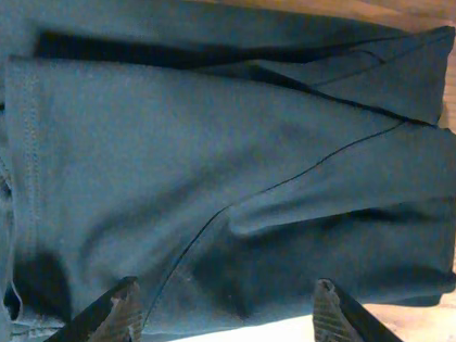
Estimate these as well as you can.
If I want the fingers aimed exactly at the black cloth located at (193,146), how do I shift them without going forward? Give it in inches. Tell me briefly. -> Go 0.7 inches left and 0.6 inches up.
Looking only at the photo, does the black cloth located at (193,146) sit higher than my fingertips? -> Yes.
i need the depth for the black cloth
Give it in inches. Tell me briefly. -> Roughly 6.6 inches.
